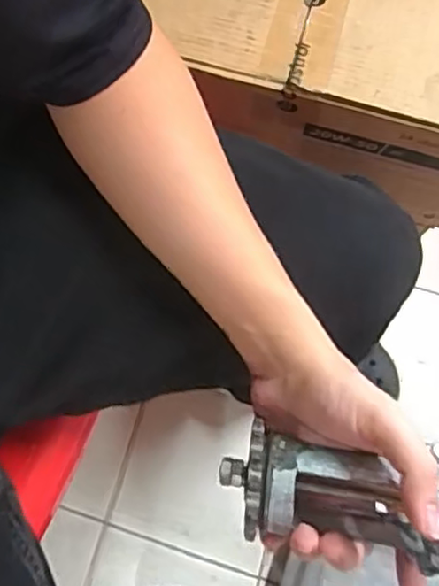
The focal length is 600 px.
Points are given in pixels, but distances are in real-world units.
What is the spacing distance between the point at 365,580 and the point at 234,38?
698 millimetres

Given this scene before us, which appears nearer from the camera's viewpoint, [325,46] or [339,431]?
[339,431]

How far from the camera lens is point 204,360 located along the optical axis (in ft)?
1.302

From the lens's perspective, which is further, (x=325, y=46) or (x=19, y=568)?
(x=325, y=46)

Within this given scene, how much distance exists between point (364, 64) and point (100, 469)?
645 mm

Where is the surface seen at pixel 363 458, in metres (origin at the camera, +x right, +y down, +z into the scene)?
(0.077, 0.081, 0.364)

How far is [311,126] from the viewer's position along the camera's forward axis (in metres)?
0.527

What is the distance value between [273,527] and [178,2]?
40.0 centimetres

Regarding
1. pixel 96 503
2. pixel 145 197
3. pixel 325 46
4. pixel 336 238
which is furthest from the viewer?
pixel 96 503

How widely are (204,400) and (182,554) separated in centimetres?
17.7

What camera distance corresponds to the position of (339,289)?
0.443 metres

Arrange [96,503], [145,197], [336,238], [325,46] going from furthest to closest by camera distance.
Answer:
[96,503] > [325,46] > [336,238] > [145,197]

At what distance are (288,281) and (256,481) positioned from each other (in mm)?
103

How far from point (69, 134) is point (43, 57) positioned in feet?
0.212

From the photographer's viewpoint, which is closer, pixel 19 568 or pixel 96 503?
pixel 19 568

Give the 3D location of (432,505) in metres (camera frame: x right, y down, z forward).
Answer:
(0.099, 0.091, 0.322)

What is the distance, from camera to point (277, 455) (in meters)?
0.360

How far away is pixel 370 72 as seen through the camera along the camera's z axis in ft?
1.565

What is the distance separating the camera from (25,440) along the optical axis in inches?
19.81

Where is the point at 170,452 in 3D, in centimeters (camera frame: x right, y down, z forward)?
(-6.6, 19.5, 90.0)

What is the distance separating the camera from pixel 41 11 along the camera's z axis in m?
0.257

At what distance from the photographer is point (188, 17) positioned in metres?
0.487

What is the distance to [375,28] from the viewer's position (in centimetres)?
48.6
